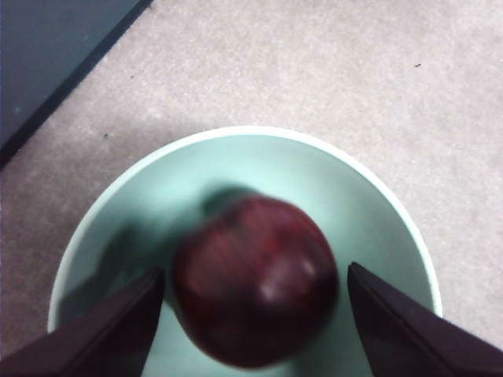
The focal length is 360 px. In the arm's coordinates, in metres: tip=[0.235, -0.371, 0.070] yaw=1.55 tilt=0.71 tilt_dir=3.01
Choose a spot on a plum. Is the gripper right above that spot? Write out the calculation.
Plum: at (255, 278)
Spot straight below the gripper: (260, 274)
Offset right in the image ≈ -0.003 m
Offset up in the image ≈ -0.004 m
Image right, in the arm's axes = (cos(yaw), sin(yaw)) = (cos(1.55), sin(1.55)) = (0.021, 1.000)
Image up, in the arm's axes = (-sin(yaw), cos(yaw)) = (-1.000, 0.021)
Move = offset right * image right + offset up * image up = -0.003 * (0.021, 1.000) + (-0.004) * (-1.000, 0.021) = (0.004, -0.003) m
New position = tip + move = (0.235, -0.371) + (0.004, -0.003) = (0.239, -0.374) m
Distance to move = sqrt(0.004^2 + (-0.003)^2) = 0.005 m
Lined up (within 0.02 m)? 0.005 < 0.02, so yes
